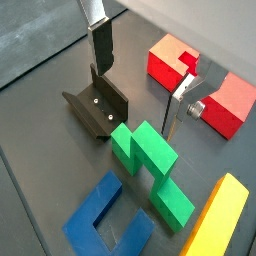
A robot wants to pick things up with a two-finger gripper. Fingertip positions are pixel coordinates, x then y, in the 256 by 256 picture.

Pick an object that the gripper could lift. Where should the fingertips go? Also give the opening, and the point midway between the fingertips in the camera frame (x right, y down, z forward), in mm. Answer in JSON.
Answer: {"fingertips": [[138, 190], [164, 134]], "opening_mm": 83, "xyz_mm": [41, 37, 236]}

